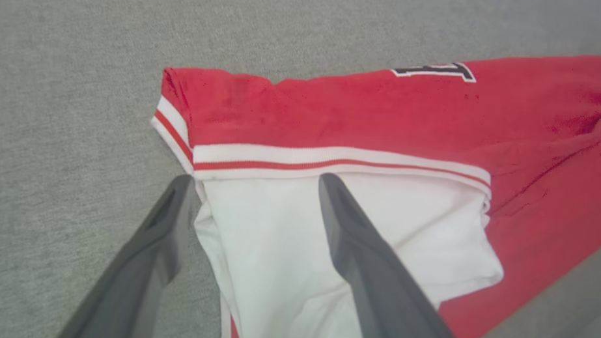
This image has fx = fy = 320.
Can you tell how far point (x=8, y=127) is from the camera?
6.0in
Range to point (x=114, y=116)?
6.7in
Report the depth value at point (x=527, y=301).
7.6in
